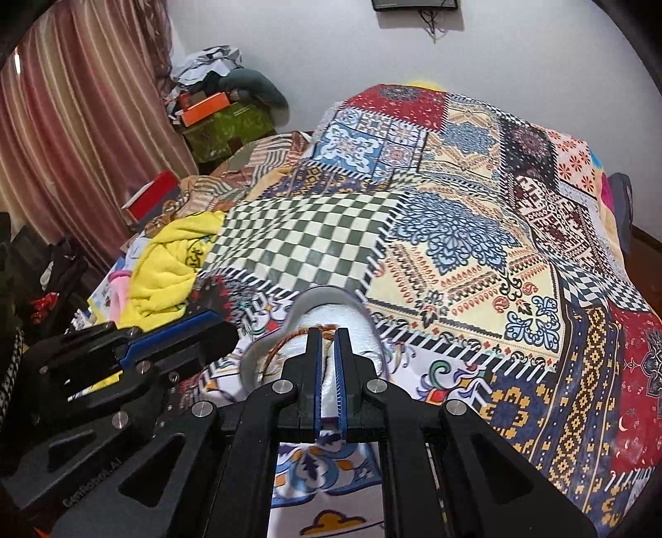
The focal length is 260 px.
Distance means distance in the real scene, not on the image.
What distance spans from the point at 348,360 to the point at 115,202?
1.828 metres

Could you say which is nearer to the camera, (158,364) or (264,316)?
(158,364)

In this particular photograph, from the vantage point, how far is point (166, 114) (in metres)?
1.248

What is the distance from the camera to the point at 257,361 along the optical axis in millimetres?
171

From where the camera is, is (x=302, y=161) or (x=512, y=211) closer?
(x=512, y=211)

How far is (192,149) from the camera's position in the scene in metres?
1.439

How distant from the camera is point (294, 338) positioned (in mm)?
180

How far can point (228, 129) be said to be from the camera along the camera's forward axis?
1.251 m

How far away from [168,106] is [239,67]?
590 mm

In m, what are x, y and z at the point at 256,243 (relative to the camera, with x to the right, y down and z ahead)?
(-0.071, -0.032, 0.267)

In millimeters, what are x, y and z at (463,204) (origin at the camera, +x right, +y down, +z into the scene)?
(169, -83, 266)

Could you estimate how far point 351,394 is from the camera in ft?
0.255

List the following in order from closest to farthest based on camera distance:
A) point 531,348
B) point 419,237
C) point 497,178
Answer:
point 531,348 < point 419,237 < point 497,178

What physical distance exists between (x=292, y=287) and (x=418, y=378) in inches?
5.27

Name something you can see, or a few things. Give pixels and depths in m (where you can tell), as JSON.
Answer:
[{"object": "heart-shaped jewelry box", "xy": [331, 306], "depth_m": 0.192}, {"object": "patchwork bedspread", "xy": [455, 248], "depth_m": 0.195}, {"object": "reddish-brown beaded bracelet", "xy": [286, 344]}]

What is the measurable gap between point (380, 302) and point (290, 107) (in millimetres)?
1664

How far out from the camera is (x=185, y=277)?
40.8cm

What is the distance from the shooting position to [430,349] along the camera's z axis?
0.168 meters
